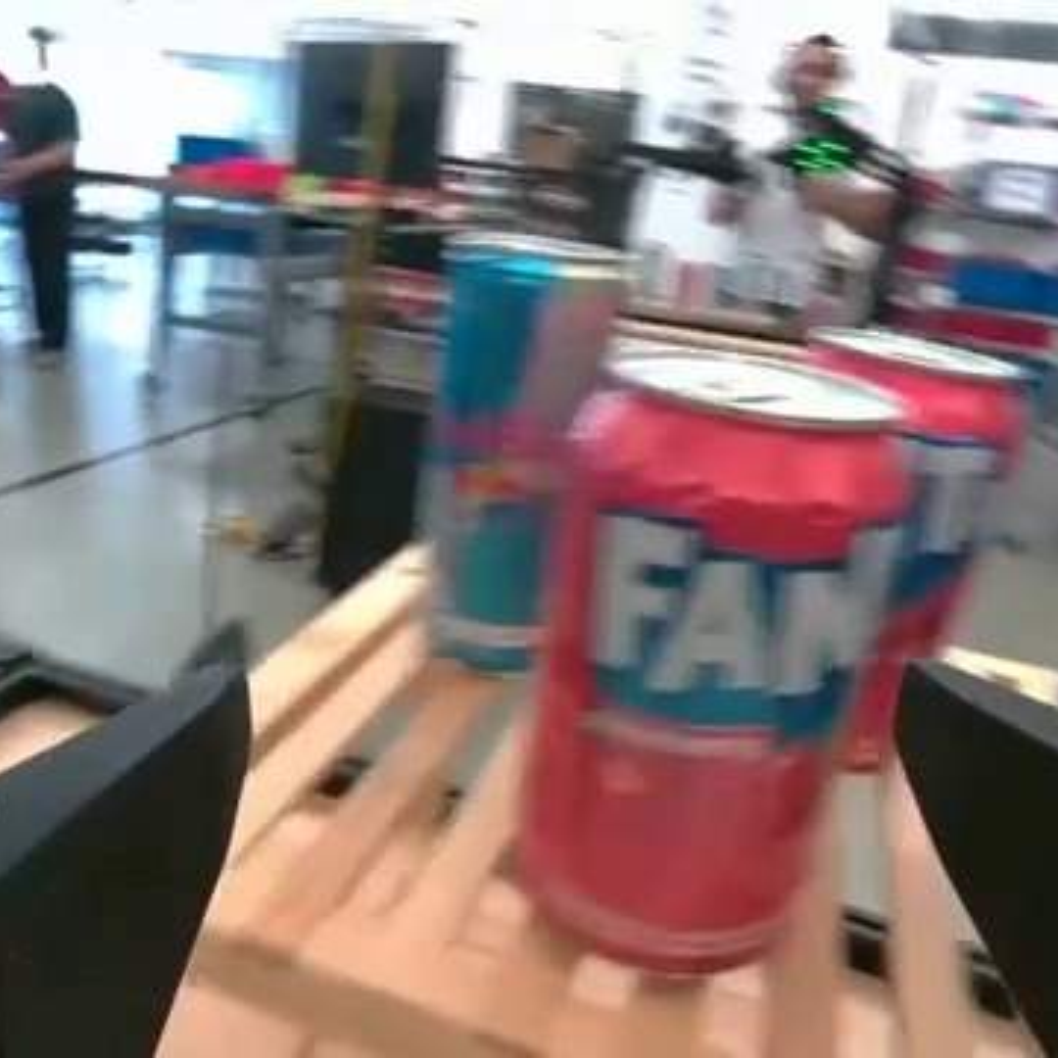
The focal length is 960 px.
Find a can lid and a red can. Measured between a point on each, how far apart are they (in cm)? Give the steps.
Can lid: pixel (747, 386), depth: about 18.0 cm
Red can: pixel (727, 539), depth: about 16.5 cm
Offset in the image plane: about 3.0 cm
Depth offset = 18.0 - 16.5 = 1.5 cm
Straight-line distance = sqrt(offset in the image plane^2 + depth offset^2) = sqrt(3.0^2 + 1.5^2) = 3.4 cm
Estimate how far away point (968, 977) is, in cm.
22.3
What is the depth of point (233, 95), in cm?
465.9
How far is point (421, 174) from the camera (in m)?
3.023
